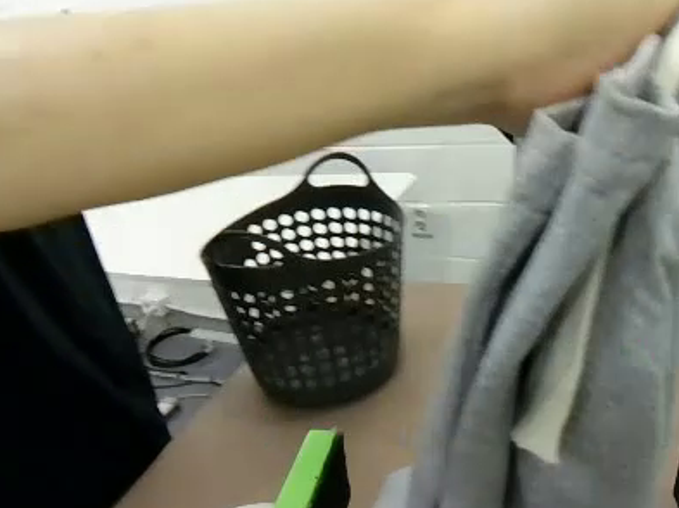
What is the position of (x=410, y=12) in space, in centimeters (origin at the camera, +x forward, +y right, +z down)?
(18.8, 2.2, -7.7)

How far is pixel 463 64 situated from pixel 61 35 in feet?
0.47

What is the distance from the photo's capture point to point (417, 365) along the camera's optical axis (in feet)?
2.54

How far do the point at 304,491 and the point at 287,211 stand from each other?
0.78 meters

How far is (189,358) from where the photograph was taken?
2502 mm

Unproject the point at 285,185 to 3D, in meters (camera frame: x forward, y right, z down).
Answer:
(1.535, -0.134, -0.167)

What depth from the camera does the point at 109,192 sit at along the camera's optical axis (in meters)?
0.22

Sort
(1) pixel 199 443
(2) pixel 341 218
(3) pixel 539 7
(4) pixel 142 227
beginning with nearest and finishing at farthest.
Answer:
(3) pixel 539 7 → (1) pixel 199 443 → (2) pixel 341 218 → (4) pixel 142 227

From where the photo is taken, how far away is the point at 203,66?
195mm

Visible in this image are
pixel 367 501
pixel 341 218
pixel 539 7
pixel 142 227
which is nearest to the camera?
pixel 539 7

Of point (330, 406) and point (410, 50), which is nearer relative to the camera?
point (410, 50)

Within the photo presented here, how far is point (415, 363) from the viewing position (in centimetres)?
78.1

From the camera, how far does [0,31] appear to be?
209mm

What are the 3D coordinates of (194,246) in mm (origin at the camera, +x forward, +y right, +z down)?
(1282, -303, -15)

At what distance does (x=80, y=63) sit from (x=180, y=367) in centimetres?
237.8

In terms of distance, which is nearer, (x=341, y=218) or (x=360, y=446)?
(x=360, y=446)

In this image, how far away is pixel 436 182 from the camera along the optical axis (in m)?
1.94

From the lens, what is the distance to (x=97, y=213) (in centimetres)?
160.0

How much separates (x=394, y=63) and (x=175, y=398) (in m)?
2.25

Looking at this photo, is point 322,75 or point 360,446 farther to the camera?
point 360,446

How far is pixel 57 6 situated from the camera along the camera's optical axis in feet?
7.46

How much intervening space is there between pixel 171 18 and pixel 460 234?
186.7 cm

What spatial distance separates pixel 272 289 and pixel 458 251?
1.47 m
